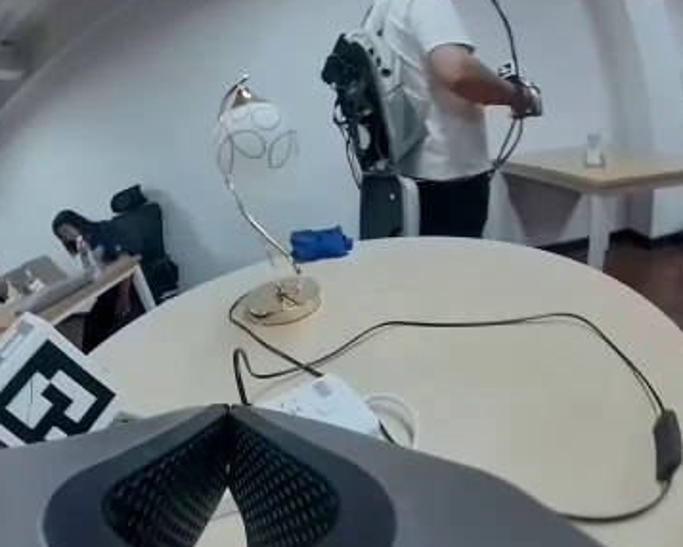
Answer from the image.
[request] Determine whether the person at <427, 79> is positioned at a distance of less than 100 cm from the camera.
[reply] yes
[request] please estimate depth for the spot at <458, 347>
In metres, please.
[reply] The depth is 0.371 m.
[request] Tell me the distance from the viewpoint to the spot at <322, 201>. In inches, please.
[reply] Approximately 68.3 in.
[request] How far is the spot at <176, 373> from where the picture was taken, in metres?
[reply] The depth is 0.367 m.
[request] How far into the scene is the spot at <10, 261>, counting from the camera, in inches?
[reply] 69.3 in from the camera.
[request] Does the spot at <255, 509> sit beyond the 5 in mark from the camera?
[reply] no
